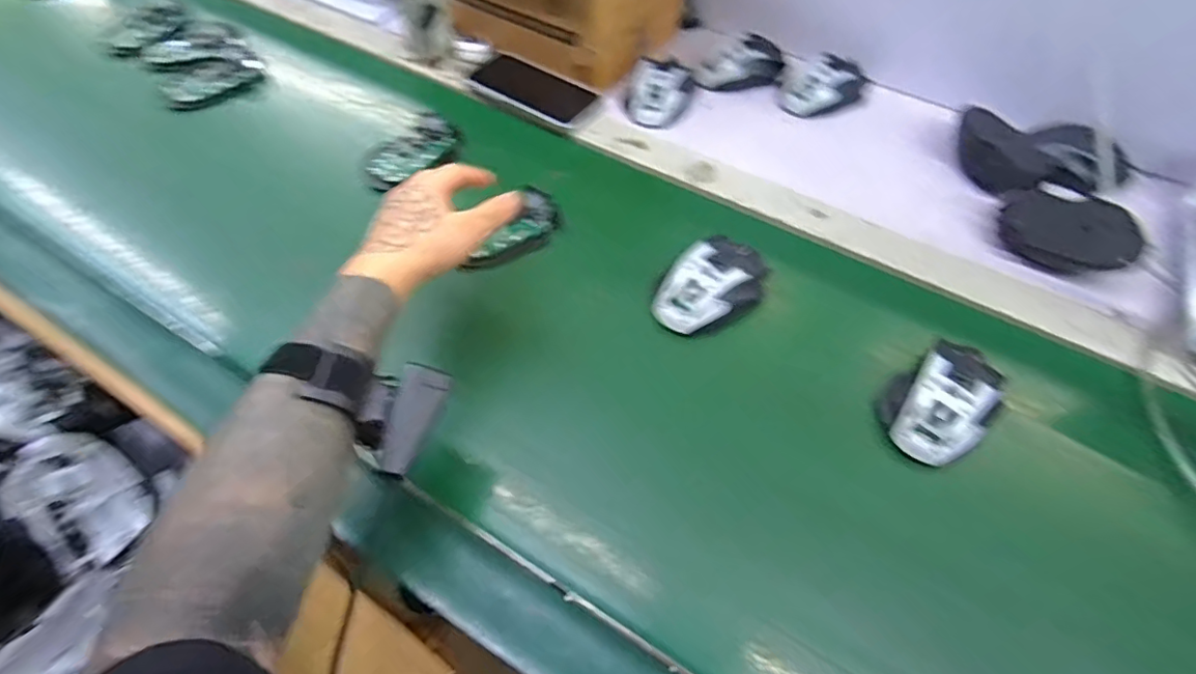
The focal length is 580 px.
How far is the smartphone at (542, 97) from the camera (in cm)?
69.3
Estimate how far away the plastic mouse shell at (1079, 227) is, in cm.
55.4
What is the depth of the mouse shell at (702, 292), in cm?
52.1
